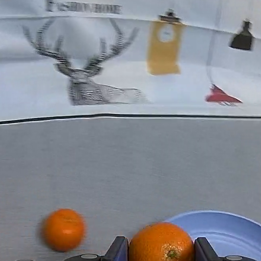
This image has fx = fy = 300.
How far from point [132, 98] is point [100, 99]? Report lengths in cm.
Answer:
5.3 cm
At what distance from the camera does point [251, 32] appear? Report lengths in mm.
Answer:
569 mm
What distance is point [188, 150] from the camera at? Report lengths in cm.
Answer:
40.4 cm
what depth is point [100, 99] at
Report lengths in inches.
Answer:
17.8 in
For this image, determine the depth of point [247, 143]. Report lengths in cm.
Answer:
44.7 cm
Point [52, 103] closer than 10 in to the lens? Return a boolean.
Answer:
false
